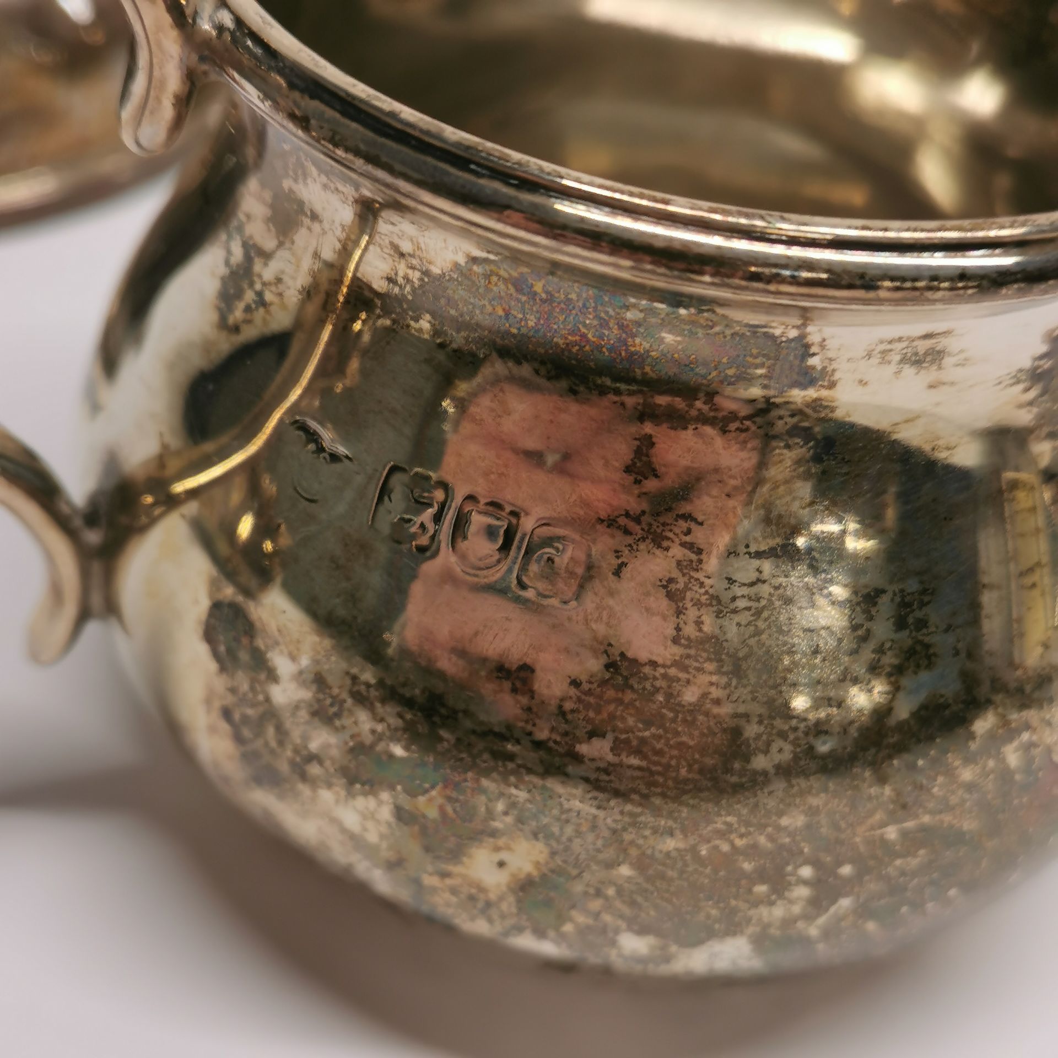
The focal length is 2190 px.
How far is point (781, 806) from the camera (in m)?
0.115
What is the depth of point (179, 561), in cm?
12.3
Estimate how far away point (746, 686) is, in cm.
11.3
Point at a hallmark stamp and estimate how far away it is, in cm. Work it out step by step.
Position in the image: (482, 538)
Edge pixels: (377, 491), (582, 582)
Size in pixels = √((582 − 377)² + (582 − 491)²) = 224 px
Physical size ≈ 1.1 cm
Depth = focal length × physical size ÷ size in pixels = 2190 × 1.1 ÷ 224 = 10.8 cm
